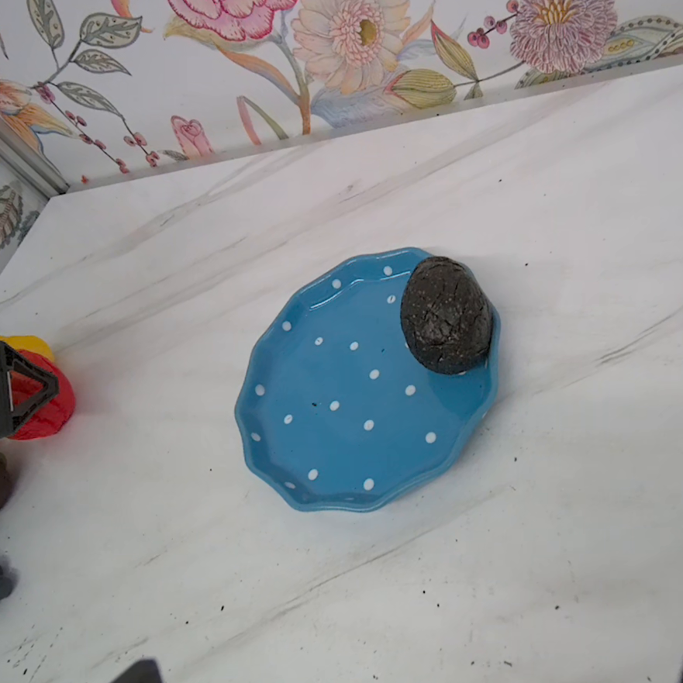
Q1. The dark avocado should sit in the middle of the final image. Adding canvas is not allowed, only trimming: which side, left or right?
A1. left

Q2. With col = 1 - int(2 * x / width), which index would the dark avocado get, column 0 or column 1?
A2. column 0

